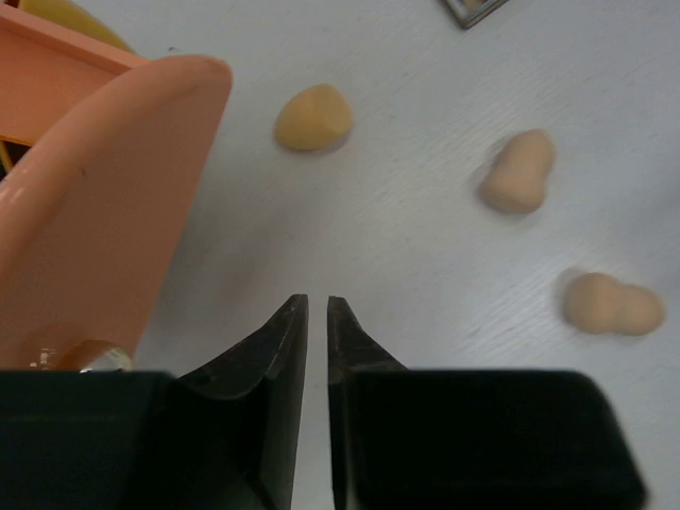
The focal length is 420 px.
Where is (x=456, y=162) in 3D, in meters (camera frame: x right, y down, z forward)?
(0.089, -0.070, 0.299)

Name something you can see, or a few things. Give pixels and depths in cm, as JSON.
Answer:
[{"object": "open orange drawer", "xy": [96, 181], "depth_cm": 10.7}]

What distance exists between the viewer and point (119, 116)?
10.7 centimetres

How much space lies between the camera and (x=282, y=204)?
0.323 metres

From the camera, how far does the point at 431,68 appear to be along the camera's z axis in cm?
30.0

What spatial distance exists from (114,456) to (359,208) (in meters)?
0.289

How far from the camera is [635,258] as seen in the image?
28.0 cm

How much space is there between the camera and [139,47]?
0.340 metres

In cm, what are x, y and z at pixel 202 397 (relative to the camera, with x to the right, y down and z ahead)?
(-1.3, 1.4, 4.1)

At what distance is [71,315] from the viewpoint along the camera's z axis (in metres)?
0.117

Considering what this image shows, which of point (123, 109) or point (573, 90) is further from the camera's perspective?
point (573, 90)

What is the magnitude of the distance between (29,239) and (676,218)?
1.148 ft

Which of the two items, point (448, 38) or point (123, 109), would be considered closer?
point (123, 109)

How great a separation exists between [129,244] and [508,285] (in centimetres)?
25.2

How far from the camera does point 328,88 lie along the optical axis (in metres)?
0.290

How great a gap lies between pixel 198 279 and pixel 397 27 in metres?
0.246

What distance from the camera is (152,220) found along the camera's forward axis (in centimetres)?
13.8
